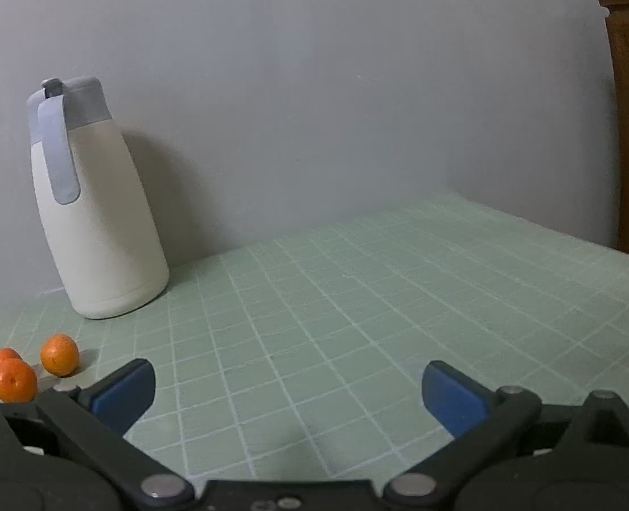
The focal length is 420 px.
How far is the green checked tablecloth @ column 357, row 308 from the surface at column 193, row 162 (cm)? ~30.9 cm.
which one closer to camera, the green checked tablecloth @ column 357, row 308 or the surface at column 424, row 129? The green checked tablecloth @ column 357, row 308.
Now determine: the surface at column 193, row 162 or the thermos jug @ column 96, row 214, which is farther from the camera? The surface at column 193, row 162.
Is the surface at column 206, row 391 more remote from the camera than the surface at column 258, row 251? No.
